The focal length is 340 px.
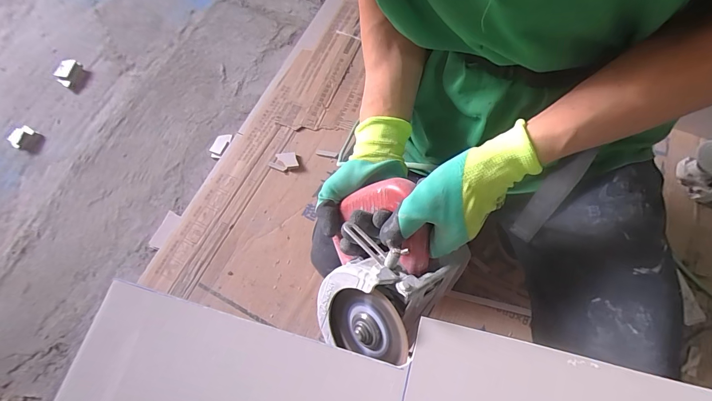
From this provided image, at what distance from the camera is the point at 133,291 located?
1.104 ft

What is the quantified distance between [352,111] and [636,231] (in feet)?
1.972

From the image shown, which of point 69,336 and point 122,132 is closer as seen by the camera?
point 69,336

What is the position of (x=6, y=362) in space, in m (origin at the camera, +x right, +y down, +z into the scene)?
(-0.692, 0.321, 0.681)

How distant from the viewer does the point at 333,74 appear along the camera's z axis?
0.854 metres

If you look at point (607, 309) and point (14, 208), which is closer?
point (607, 309)

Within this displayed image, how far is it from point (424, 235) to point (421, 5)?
0.208 meters

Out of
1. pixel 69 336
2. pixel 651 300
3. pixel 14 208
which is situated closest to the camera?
pixel 651 300

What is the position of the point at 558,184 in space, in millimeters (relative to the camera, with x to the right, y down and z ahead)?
(241, -19, 410)

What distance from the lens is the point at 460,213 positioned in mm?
312

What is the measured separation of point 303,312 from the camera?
0.687m

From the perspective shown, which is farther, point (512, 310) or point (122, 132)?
point (122, 132)

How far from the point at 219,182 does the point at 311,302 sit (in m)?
0.350

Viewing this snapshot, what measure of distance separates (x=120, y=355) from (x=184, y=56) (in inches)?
34.35

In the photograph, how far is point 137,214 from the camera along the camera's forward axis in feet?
2.659

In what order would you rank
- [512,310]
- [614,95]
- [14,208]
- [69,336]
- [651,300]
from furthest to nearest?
[14,208], [69,336], [512,310], [651,300], [614,95]

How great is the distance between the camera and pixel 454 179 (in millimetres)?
307

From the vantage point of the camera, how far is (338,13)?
0.917 meters

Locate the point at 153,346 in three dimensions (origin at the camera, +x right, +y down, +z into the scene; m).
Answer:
(-0.188, 0.136, 0.319)

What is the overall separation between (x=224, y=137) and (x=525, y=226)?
2.357 feet

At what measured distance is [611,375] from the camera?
28.3 cm

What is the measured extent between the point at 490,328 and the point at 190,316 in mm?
533

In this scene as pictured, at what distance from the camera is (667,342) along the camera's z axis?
328mm
